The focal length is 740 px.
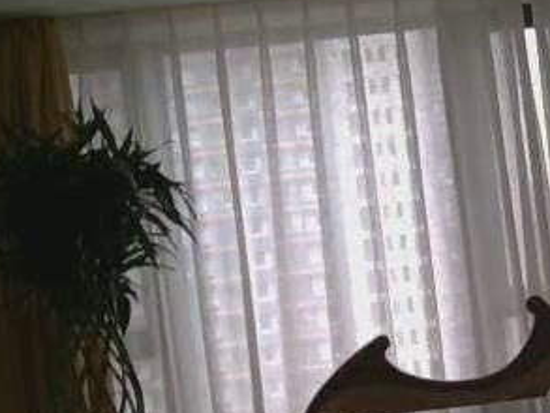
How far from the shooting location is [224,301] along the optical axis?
3165 millimetres

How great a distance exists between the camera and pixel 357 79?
3221 millimetres

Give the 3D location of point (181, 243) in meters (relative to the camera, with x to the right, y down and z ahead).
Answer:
(-0.386, 0.159, 3.232)

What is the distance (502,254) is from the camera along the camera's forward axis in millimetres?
3055

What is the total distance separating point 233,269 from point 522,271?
122.8cm

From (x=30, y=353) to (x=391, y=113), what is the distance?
5.761ft

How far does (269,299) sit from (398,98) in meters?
1.016

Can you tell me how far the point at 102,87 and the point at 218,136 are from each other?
532 millimetres

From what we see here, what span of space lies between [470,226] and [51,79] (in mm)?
1799

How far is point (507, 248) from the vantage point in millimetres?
3057

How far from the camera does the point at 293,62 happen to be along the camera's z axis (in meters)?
3.263

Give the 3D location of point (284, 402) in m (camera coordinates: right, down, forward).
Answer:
(0.037, 0.822, 3.077)

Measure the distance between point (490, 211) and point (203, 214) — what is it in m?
1.216

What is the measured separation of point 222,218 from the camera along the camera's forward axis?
3.213 metres

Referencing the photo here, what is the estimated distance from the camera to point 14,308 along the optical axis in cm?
309.3

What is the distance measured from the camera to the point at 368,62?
3.225 meters

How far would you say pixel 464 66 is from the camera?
10.432ft

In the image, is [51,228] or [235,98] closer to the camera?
[51,228]

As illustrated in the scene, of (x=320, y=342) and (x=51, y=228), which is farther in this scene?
(x=320, y=342)

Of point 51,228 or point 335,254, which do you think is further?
point 335,254

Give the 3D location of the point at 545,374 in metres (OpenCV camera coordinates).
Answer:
(0.904, 0.559, 2.346)
